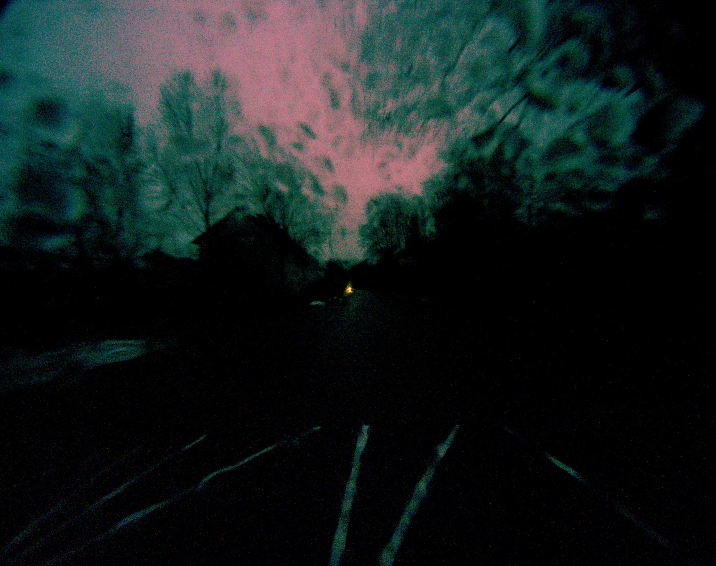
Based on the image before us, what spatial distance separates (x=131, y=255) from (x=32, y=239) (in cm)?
679

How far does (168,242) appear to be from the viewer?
21.4 m

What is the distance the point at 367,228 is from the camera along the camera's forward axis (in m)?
67.8

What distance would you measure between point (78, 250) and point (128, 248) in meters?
4.23

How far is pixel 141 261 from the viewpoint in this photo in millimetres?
20370

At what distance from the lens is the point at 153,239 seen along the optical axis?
2226cm

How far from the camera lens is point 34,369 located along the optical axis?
19.4ft

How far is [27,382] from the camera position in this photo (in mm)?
4881

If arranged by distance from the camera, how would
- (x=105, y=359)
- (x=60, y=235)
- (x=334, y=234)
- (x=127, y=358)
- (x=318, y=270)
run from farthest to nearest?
1. (x=318, y=270)
2. (x=60, y=235)
3. (x=334, y=234)
4. (x=105, y=359)
5. (x=127, y=358)

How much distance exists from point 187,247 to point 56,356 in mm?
20552

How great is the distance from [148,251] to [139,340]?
1773cm

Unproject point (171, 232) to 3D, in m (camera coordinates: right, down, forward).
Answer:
(-16.39, -4.38, 23.92)

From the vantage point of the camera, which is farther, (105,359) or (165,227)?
(165,227)

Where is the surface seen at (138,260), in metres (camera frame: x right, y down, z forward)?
(-16.25, -1.67, 20.22)

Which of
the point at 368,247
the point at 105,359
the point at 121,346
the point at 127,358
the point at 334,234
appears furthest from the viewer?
the point at 368,247

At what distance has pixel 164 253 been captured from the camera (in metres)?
23.3

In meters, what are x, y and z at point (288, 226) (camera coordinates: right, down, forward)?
(-5.12, -3.94, 19.25)

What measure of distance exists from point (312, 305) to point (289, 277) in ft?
30.5

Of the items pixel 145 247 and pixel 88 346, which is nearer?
pixel 88 346

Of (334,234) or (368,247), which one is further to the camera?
(368,247)

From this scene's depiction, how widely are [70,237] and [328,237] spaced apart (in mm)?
20127

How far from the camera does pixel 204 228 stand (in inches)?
945

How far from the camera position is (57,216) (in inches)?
768
